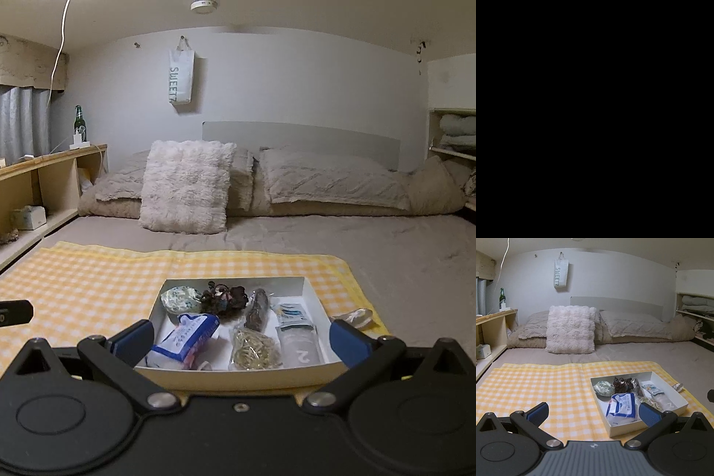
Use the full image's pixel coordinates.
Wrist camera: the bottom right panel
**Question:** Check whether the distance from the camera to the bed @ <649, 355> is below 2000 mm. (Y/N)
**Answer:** Y

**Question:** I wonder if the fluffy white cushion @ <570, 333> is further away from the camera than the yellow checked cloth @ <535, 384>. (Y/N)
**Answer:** Y

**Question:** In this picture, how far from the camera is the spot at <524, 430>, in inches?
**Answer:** roughly 2.5 in

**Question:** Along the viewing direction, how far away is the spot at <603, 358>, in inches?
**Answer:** roughly 34.2 in

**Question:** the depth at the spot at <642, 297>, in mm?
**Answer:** roughly 1457 mm

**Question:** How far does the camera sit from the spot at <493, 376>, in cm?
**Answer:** roughly 56.4 cm

